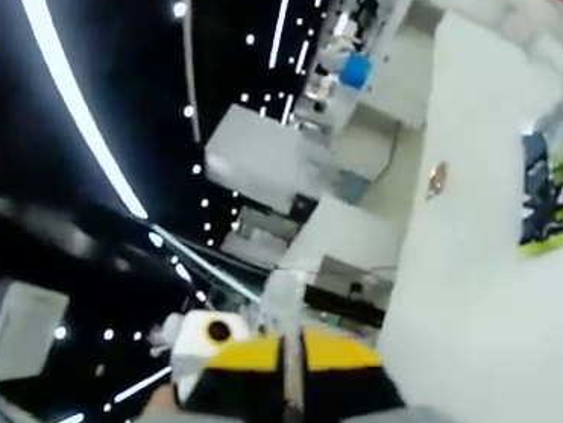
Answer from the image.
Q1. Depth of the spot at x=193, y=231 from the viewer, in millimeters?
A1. 5818 millimeters

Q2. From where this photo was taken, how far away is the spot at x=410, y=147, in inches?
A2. 117.7 inches

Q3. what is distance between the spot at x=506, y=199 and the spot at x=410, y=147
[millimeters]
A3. 2975 millimeters

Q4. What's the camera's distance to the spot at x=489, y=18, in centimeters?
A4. 14.0 centimeters

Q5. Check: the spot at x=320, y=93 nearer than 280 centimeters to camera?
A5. No

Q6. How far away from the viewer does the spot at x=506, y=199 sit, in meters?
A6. 0.284 meters

